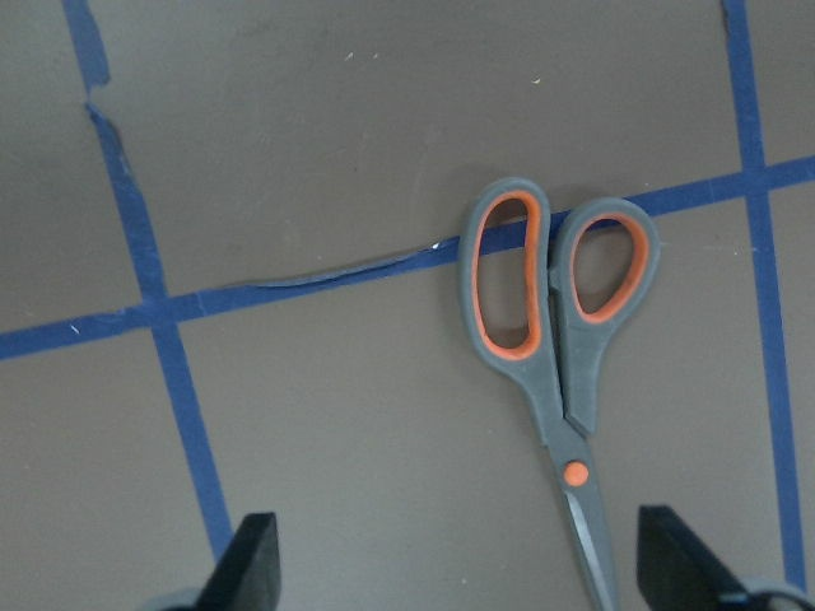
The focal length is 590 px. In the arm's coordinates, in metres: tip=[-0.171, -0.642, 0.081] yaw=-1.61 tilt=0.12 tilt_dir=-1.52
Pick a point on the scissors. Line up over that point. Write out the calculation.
Scissors: at (558, 381)
Spot straight below the gripper: (418, 433)
Gap right in the picture ≈ 0.057 m
Gap up in the picture ≈ 0.019 m
Picture right, in the arm's axes = (cos(yaw), sin(yaw)) = (cos(-1.61), sin(-1.61)) = (-0.039, -0.999)
Picture up, in the arm's axes = (-sin(yaw), cos(yaw)) = (0.999, -0.039)
Move = gap right * picture right + gap up * picture up = 0.057 * (-0.039, -0.999) + 0.019 * (0.999, -0.039) = (0.017, -0.058) m
Target = tip + move = (-0.171, -0.642) + (0.017, -0.058) = (-0.154, -0.700) m
Length of the move = sqrt(0.017^2 + (-0.058)^2) = 0.060 m
Lined up already (within 0.02 m)? 0.060 >= 0.02, so no
